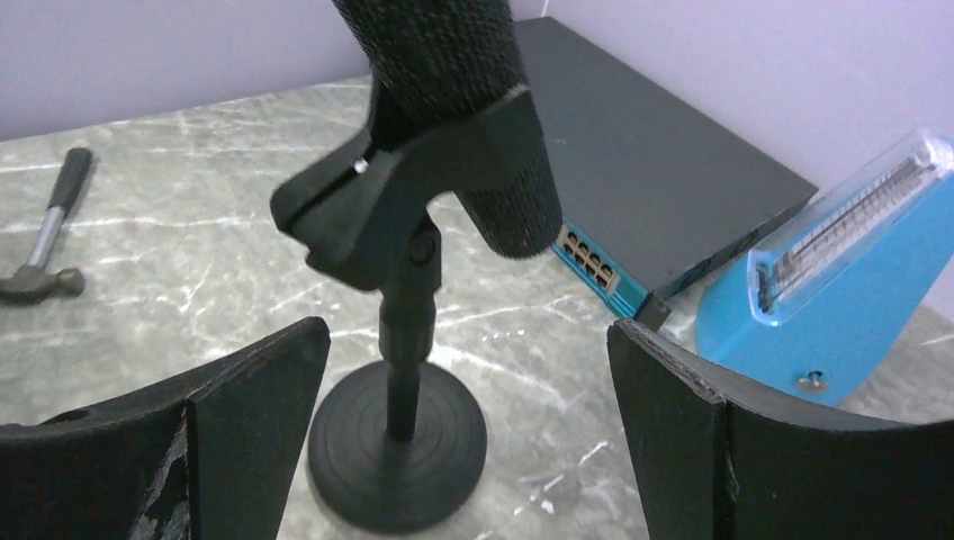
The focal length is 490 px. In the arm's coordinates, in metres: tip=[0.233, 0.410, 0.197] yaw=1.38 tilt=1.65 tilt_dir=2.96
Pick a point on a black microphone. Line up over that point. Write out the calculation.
Black microphone: pixel (439, 44)
Going straight down, the gripper lands at: (432, 518)
Gap right in the image ≈ -0.016 m
Gap up in the image ≈ 0.040 m
Image right, in the arm's axes = (cos(yaw), sin(yaw)) = (cos(1.38), sin(1.38)) = (0.190, 0.982)
Image up, in the arm's axes = (-sin(yaw), cos(yaw)) = (-0.982, 0.190)
Move = gap right × image right + gap up × image up = -0.016 × (0.190, 0.982) + 0.040 × (-0.982, 0.190) = (-0.042, -0.008) m
New position = tip + move = (0.233, 0.410) + (-0.042, -0.008) = (0.191, 0.402) m
Distance to move = √((-0.042)² + (-0.008)²) = 0.043 m
Lined up before moving (within 0.02 m)? 0.043 ≥ 0.02, so no
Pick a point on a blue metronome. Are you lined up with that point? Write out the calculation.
Blue metronome: pixel (806, 309)
Going straight down, the gripper lands at: (432, 518)
Gap right in the image ≈ 0.236 m
Gap up in the image ≈ 0.117 m
Image right, in the arm's axes = (cos(yaw), sin(yaw)) = (cos(1.38), sin(1.38)) = (0.190, 0.982)
Image up, in the arm's axes = (-sin(yaw), cos(yaw)) = (-0.982, 0.190)
Move = gap right × image right + gap up × image up = 0.236 × (0.190, 0.982) + 0.117 × (-0.982, 0.190) = (-0.070, 0.254) m
New position = tip + move = (0.233, 0.410) + (-0.070, 0.254) = (0.163, 0.664) m
Distance to move = √((-0.070)² + 0.254²) = 0.263 m
Lined up (within 0.02 m)? 0.263 ≥ 0.02, so no
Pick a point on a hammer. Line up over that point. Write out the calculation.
Hammer: pixel (30, 286)
Going straight down, the gripper lands at: (432, 518)
Gap right in the image ≈ -0.284 m
Gap up in the image ≈ 0.130 m
Image right, in the arm's axes = (cos(yaw), sin(yaw)) = (cos(1.38), sin(1.38)) = (0.190, 0.982)
Image up, in the arm's axes = (-sin(yaw), cos(yaw)) = (-0.982, 0.190)
Move = gap right × image right + gap up × image up = -0.284 × (0.190, 0.982) + 0.130 × (-0.982, 0.190) = (-0.182, -0.254) m
New position = tip + move = (0.233, 0.410) + (-0.182, -0.254) = (0.051, 0.156) m
Distance to move = √((-0.182)² + (-0.254)²) = 0.312 m
Lined up before moving (within 0.02 m)? 0.312 ≥ 0.02, so no
